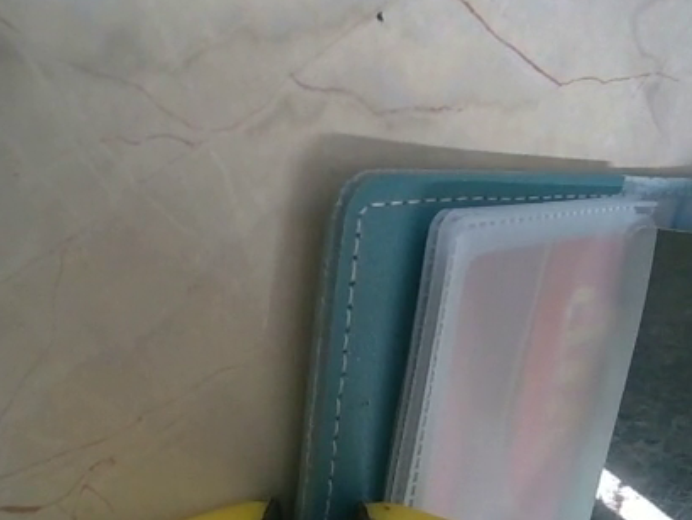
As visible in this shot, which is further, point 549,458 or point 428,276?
point 549,458

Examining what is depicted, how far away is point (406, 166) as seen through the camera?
0.09m

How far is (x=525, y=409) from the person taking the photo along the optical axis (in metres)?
0.11

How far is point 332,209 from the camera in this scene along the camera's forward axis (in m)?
0.08

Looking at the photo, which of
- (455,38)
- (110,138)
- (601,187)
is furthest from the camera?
(601,187)

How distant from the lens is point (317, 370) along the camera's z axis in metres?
0.08

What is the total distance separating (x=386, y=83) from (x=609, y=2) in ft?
0.14

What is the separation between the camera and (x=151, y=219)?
69mm

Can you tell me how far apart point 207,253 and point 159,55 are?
0.02m

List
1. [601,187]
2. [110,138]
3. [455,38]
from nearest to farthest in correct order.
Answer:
1. [110,138]
2. [455,38]
3. [601,187]

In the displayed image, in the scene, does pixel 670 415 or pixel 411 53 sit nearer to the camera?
pixel 411 53

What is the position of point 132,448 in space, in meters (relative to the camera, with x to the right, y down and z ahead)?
(-0.025, 0.022, 0.075)

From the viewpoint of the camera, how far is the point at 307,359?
86mm

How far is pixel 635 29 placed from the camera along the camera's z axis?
0.10 m

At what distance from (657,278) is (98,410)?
3.74 inches

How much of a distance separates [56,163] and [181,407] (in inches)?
1.26

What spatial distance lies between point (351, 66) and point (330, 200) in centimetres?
1.6

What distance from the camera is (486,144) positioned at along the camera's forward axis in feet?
0.31

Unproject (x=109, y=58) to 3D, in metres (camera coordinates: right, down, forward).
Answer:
(-0.022, -0.019, 0.062)

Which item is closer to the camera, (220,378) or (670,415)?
(220,378)

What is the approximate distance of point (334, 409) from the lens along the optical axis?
8.4cm

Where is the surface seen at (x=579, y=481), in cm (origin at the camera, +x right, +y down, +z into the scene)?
(4.5, 4.3, 12.8)

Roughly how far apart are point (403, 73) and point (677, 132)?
0.210ft
